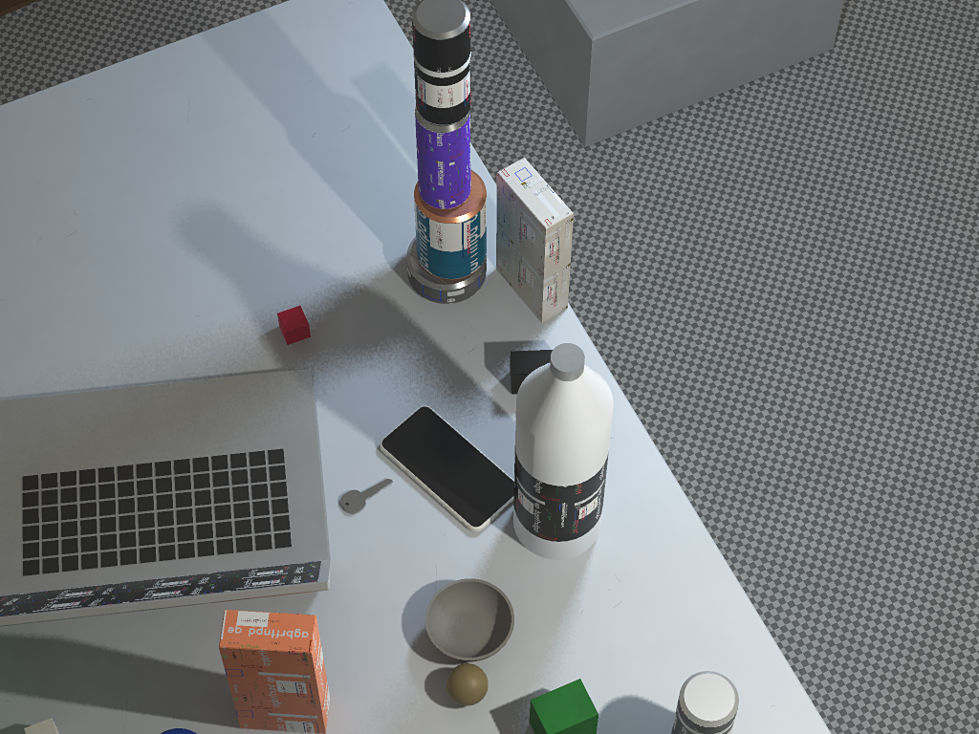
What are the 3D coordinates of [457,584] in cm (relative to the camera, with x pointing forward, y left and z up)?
(201.2, 3.1, -21.1)

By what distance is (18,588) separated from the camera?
2.026m

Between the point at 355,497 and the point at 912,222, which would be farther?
the point at 912,222

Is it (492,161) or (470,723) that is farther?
(492,161)

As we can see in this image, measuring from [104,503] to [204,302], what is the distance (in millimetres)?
261

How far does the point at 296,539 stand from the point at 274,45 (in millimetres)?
644

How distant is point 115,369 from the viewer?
7.118ft

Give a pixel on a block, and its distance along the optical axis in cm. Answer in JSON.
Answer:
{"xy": [293, 325], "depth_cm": 216.7}

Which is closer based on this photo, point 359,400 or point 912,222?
point 359,400

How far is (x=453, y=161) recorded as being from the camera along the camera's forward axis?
2030 mm

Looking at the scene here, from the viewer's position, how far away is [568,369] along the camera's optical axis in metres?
1.807

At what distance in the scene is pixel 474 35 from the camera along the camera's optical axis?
10.856 ft

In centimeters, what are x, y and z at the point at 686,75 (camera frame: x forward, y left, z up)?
(316.1, -30.0, 44.3)

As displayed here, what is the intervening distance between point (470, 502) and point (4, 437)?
1.577 feet

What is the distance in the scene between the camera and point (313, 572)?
6.328 ft

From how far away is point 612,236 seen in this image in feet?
10.193

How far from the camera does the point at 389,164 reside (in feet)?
7.574

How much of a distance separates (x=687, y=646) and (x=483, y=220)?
0.480m

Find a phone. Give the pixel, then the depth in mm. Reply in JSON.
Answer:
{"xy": [449, 468], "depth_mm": 2100}
